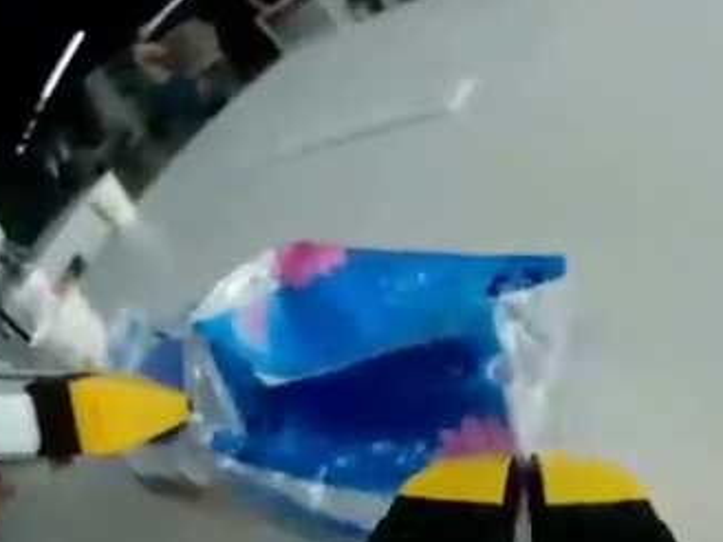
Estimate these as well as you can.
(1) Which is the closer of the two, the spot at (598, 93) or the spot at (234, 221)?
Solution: The spot at (598, 93)
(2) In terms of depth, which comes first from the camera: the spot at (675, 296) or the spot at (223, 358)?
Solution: The spot at (675, 296)
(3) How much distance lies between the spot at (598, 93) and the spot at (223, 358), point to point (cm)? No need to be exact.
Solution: 27cm
